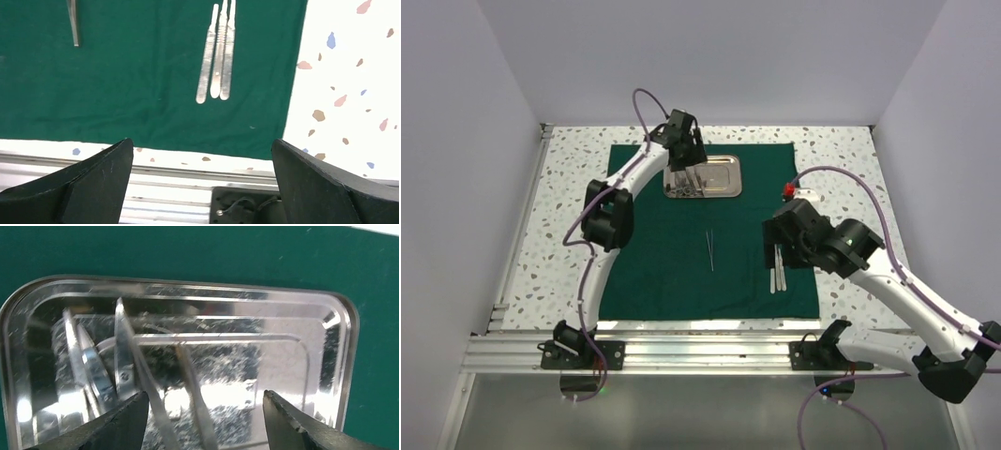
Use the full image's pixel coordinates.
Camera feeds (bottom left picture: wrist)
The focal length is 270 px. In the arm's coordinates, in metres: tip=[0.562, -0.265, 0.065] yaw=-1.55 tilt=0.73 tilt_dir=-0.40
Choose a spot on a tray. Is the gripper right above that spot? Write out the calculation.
Tray: pixel (325, 321)
Going straight down, the gripper lands at: (188, 376)
Error right in the image ≈ 0.117 m
Error up in the image ≈ 0.036 m
Image right, in the arm's axes = (cos(yaw), sin(yaw)) = (cos(-1.55), sin(-1.55)) = (0.021, -1.000)
Image up, in the arm's axes = (-sin(yaw), cos(yaw)) = (1.000, 0.021)
Move = error right × image right + error up × image up = 0.117 × (0.021, -1.000) + 0.036 × (1.000, 0.021) = (0.038, -0.116) m
Target = tip + move = (0.562, -0.265) + (0.038, -0.116) = (0.600, -0.381) m
Length of the move = √(0.038² + (-0.116)²) = 0.122 m
Lined up (within 0.02 m)? 0.122 ≥ 0.02, so no
